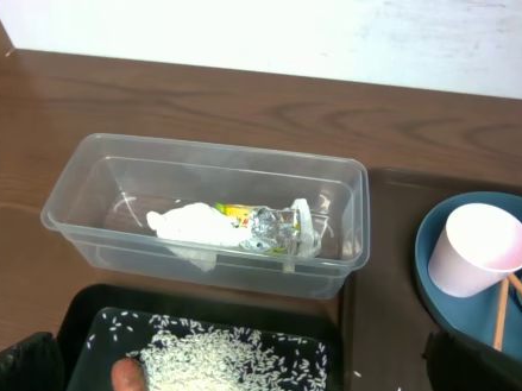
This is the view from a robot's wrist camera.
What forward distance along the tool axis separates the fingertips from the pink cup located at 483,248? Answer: 26.4 cm.
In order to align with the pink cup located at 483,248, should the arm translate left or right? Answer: Right.
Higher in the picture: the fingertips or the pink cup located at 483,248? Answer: The pink cup located at 483,248.
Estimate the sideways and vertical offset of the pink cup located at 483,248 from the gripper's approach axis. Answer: Right by 24.5 cm, down by 13.0 cm.
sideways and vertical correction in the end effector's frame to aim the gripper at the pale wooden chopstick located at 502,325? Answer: Right by 26.1 cm, down by 19.6 cm.
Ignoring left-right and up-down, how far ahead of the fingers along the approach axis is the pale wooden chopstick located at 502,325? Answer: 22.5 cm.
